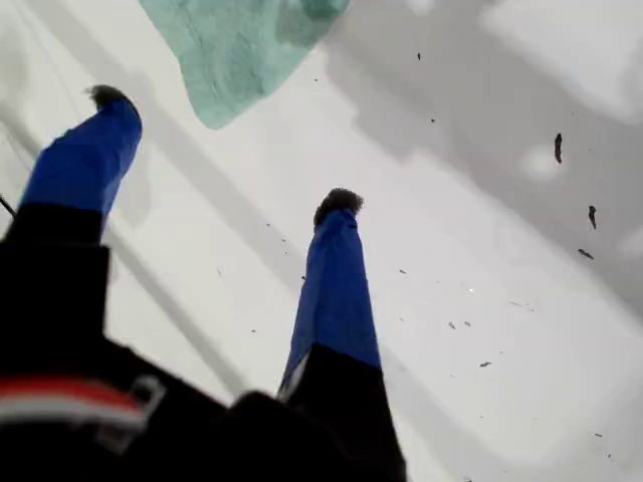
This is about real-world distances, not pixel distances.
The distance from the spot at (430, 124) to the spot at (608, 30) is 3 in.
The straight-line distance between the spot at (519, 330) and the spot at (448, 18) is 5 in.
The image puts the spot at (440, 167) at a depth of 8 in.
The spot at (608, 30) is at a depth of 6 in.
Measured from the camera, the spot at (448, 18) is 7 in away.
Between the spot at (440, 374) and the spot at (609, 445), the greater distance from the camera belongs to the spot at (440, 374).
